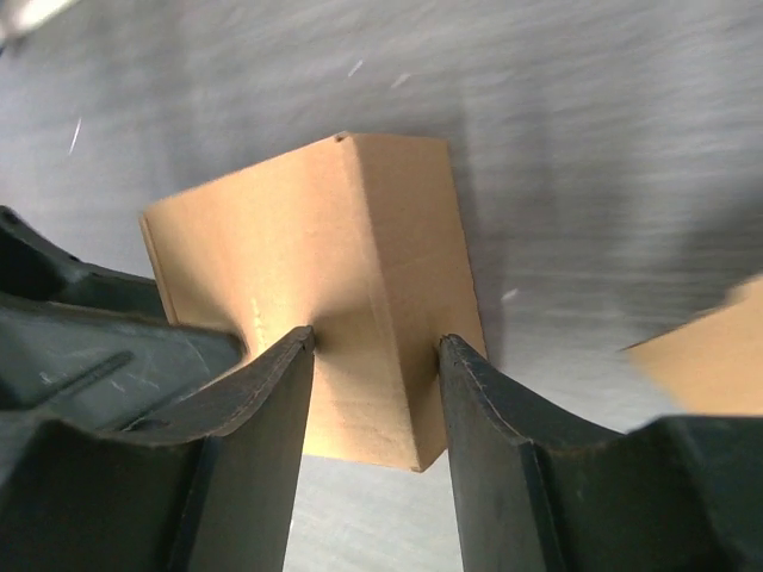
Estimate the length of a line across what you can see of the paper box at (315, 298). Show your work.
True size ≈ 10.0 cm
Endpoints: (287, 153), (347, 459)
Size in pixels = √((347 − 287)² + (459 − 153)²) = 312 px
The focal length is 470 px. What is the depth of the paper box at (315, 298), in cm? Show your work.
Distance from the camera = focal length × true size / size in pixels = 470 × 10.0 / 312 = 15.1 cm
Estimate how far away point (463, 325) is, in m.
0.170
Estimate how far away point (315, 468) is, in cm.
26.2
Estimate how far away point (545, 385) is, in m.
0.175
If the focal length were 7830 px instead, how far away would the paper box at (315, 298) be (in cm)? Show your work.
Distance from the camera = focal length × true size / size in pixels = 7830 × 10.0 / 312 = 251.0 cm
